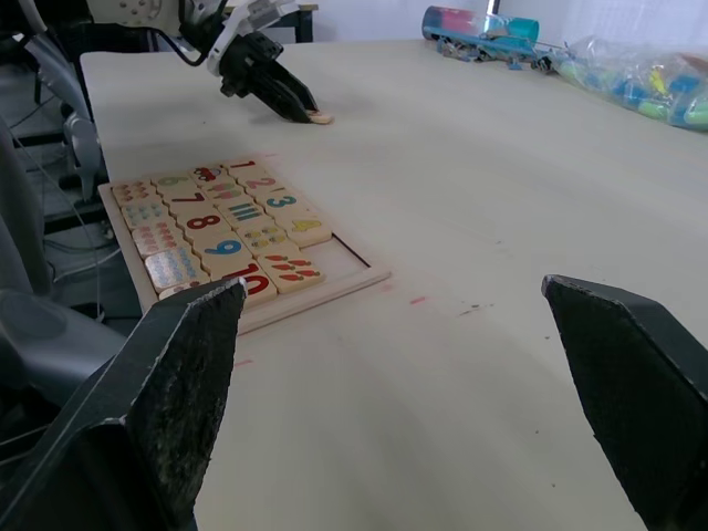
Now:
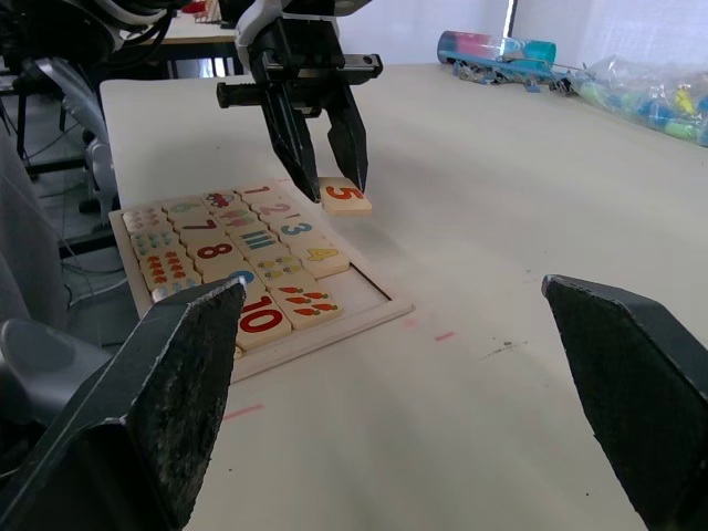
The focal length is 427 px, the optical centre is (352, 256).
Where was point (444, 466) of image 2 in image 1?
[414, 410]
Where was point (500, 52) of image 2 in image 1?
[484, 29]
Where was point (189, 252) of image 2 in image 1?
[179, 223]
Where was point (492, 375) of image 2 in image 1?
[460, 333]
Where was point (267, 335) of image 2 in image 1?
[254, 299]
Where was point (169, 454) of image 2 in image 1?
on the gripper
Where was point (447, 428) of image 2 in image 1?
[418, 378]
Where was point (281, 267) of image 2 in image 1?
[267, 237]
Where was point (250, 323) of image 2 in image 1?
hidden
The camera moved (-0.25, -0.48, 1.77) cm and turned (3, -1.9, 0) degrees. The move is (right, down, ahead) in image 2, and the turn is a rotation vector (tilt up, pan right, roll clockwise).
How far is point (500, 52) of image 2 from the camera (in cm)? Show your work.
Same point in image 1: (484, 29)
Lens distortion: small
Without the rotation = (484, 29) rotated by (-3, 1.9, 0) degrees = (496, 55)
Disparity in x = 496 - 500 = -4 px, too small to triangulate
Depth: about 85.0 cm
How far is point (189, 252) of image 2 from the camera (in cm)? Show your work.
Same point in image 1: (179, 223)
Lens distortion: small
Without the rotation = (179, 223) rotated by (-3, 1.9, 0) degrees = (196, 246)
Disparity in x = 196 - 189 = 7 px, too small to triangulate
Depth: about 27.6 cm
